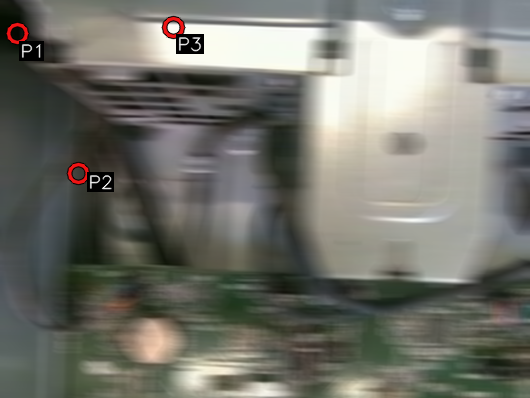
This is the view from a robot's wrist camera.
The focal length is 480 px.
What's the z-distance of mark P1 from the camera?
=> about 0.144 meters
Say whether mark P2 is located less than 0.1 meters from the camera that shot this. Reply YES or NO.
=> NO
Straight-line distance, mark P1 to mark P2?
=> about 0.084 meters
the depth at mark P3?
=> about 0.128 meters
